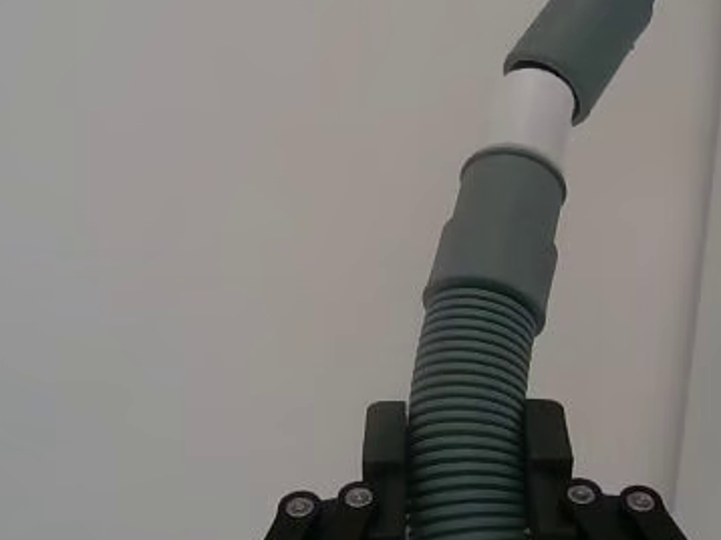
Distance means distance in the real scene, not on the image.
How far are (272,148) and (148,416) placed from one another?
17.3cm

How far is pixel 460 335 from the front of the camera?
16.3cm

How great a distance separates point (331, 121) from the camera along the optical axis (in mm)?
500

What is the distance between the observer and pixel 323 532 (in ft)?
0.45

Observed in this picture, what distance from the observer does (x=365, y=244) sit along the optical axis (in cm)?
47.9

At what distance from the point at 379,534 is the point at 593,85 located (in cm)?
13.0

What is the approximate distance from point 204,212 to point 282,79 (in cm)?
9.9

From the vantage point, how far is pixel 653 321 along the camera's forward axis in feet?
1.66

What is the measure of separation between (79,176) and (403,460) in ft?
1.17

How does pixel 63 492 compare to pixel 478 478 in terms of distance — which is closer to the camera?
pixel 478 478

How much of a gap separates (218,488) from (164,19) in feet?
0.91

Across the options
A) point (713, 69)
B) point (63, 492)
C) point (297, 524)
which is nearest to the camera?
point (297, 524)

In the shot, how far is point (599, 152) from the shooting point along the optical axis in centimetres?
53.7

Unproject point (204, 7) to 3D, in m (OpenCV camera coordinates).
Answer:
(-0.092, -0.157, 0.501)

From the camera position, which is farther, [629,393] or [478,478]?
[629,393]

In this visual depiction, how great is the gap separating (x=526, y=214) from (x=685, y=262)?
378 millimetres

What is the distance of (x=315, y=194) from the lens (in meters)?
0.48

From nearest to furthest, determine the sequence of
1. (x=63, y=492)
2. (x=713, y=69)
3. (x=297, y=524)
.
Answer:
(x=297, y=524), (x=63, y=492), (x=713, y=69)

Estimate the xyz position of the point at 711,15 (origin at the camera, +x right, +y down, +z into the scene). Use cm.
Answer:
(26.3, -19.1, 58.4)

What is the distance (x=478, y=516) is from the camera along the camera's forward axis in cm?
14.4

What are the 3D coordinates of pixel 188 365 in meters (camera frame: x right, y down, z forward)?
(-0.091, 0.052, 0.431)

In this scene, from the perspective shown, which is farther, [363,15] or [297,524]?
[363,15]

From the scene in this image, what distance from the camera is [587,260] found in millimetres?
511
